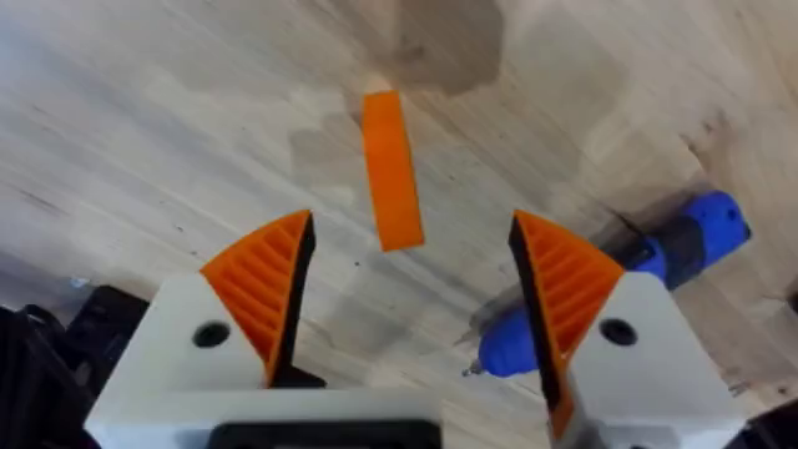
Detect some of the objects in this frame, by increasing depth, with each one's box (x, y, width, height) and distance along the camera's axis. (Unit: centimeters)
- orange rectangular block: [362, 91, 62, 161], 21.3 cm
- blue cordless screwdriver: [463, 191, 288, 187], 29.1 cm

